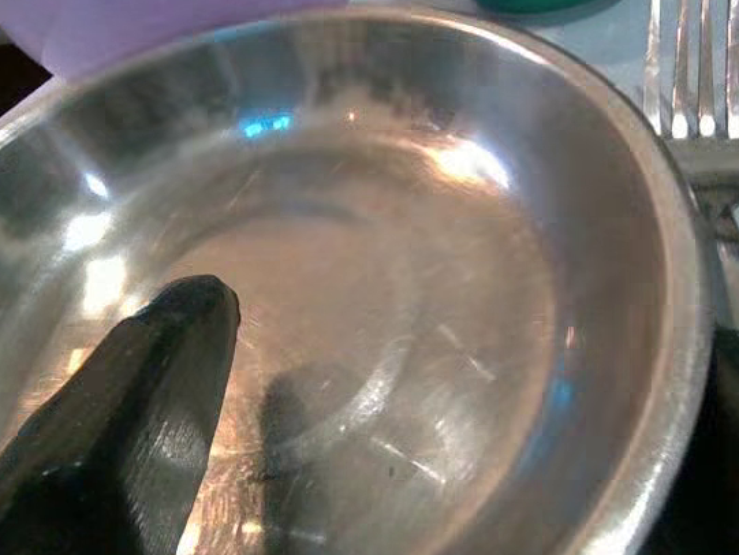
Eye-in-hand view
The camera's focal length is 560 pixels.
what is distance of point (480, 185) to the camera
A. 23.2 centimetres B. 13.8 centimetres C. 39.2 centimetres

B.

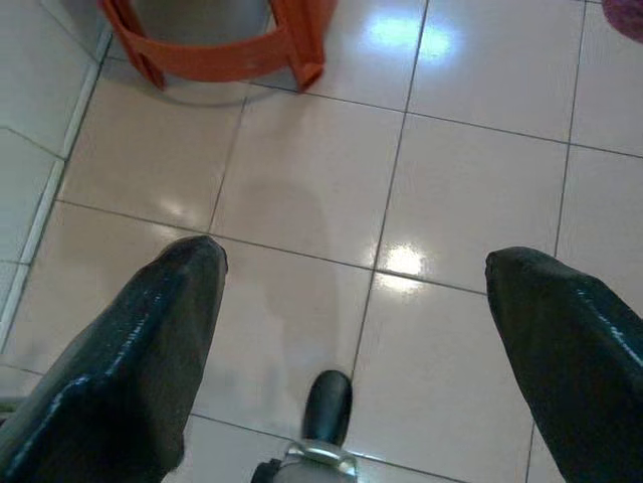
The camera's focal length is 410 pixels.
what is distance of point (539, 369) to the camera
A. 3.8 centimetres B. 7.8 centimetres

B.

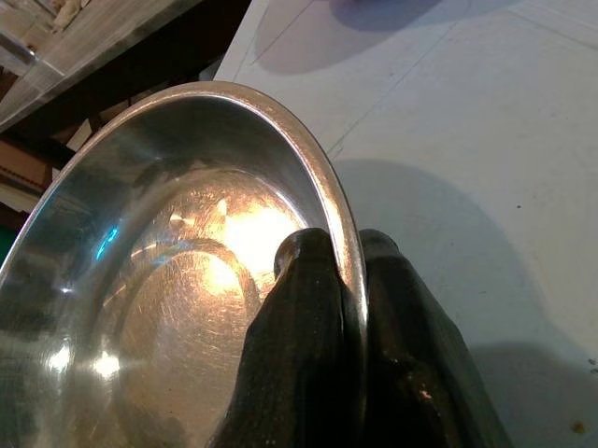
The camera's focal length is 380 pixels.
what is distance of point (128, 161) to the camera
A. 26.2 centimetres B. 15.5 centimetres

B.

